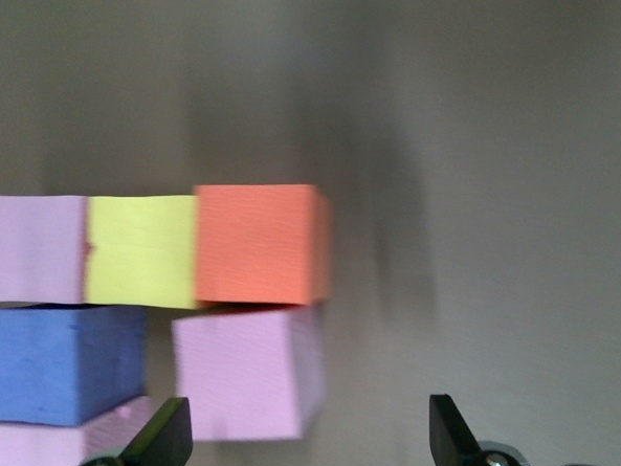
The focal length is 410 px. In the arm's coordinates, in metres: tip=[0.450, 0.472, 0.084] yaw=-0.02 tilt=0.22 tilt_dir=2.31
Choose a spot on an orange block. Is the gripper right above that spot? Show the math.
Orange block: at (260, 244)
Where the gripper would land: (341, 354)
Error right in the picture: about -0.032 m
Error up in the picture: about 0.066 m
Picture right, in the arm's axes = (cos(yaw), sin(yaw)) = (cos(-0.02), sin(-0.02)) = (1.000, -0.020)
Picture up, in the arm's axes = (-sin(yaw), cos(yaw)) = (0.020, 1.000)
Move = error right * picture right + error up * picture up = -0.032 * (1.000, -0.020) + 0.066 * (0.020, 1.000) = (-0.031, 0.067) m
New position = tip + move = (0.450, 0.472) + (-0.031, 0.067) = (0.419, 0.539) m
Length of the move = sqrt((-0.031)^2 + 0.067^2) = 0.074 m
Lined up (within 0.02 m)? 0.074 >= 0.02, so no
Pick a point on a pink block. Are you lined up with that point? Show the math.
Pink block: at (244, 370)
Where the gripper would land: (341, 354)
Error right in the picture: about -0.037 m
Error up in the picture: about 0.006 m, ignoring height (the point only appears below the landing spot because of the viewpoint)
Picture right, in the arm's axes = (cos(yaw), sin(yaw)) = (cos(-0.02), sin(-0.02)) = (1.000, -0.020)
Picture up, in the arm's axes = (-sin(yaw), cos(yaw)) = (0.020, 1.000)
Move = error right * picture right + error up * picture up = -0.037 * (1.000, -0.020) + 0.006 * (0.020, 1.000) = (-0.037, 0.007) m
New position = tip + move = (0.450, 0.472) + (-0.037, 0.007) = (0.413, 0.479) m
Length of the move = sqrt((-0.037)^2 + 0.007^2) = 0.038 m
Lined up (within 0.02 m)? 0.038 >= 0.02, so no
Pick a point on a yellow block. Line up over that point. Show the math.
Yellow block: at (140, 251)
Where the gripper would land: (341, 354)
Error right in the picture: about -0.098 m
Error up in the picture: about 0.064 m
Picture right, in the arm's axes = (cos(yaw), sin(yaw)) = (cos(-0.02), sin(-0.02)) = (1.000, -0.020)
Picture up, in the arm's axes = (-sin(yaw), cos(yaw)) = (0.020, 1.000)
Move = error right * picture right + error up * picture up = -0.098 * (1.000, -0.020) + 0.064 * (0.020, 1.000) = (-0.097, 0.066) m
New position = tip + move = (0.450, 0.472) + (-0.097, 0.066) = (0.353, 0.538) m
Length of the move = sqrt((-0.097)^2 + 0.066^2) = 0.117 m
Already lined up (within 0.02 m)? 0.117 >= 0.02, so no
